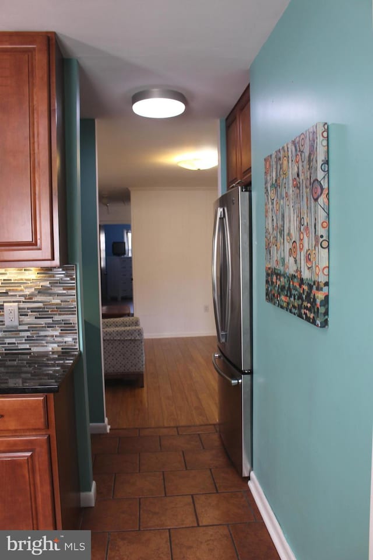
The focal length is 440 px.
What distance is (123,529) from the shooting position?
226 centimetres

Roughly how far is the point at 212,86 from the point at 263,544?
2.54 metres

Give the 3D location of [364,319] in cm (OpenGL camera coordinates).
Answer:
(50, -11, -123)

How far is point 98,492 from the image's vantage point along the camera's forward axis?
2.60 m

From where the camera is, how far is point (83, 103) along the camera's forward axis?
2.94 meters

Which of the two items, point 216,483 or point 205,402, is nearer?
point 216,483

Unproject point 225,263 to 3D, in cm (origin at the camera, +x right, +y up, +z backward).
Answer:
(25, 10, -276)

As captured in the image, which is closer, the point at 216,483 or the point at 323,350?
the point at 323,350

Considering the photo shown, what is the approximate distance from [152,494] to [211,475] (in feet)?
1.36

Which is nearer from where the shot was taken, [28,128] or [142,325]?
[28,128]

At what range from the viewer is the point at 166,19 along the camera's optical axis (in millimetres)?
1883

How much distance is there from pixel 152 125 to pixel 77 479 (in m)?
2.56

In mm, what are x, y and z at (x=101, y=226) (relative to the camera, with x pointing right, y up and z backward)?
(-2393, 1505, -12320)

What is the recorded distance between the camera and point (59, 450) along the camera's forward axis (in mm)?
1911

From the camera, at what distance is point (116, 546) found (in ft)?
6.97

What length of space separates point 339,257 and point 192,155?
344 cm

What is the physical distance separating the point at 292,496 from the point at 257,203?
144cm

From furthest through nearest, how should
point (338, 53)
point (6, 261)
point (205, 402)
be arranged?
1. point (205, 402)
2. point (6, 261)
3. point (338, 53)

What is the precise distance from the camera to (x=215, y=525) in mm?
2283

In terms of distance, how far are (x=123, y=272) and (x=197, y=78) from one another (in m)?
9.94

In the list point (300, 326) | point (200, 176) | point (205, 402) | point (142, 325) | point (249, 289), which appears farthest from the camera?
point (142, 325)

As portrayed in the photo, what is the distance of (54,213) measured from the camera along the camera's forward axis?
209 centimetres

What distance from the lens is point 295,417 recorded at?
1833 millimetres
